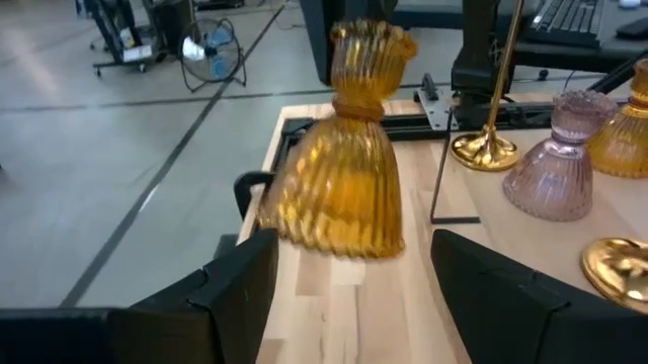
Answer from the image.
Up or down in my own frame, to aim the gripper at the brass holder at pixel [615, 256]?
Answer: Down
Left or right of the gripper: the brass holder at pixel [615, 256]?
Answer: Right
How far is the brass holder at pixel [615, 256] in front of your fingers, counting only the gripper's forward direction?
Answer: 10.4cm
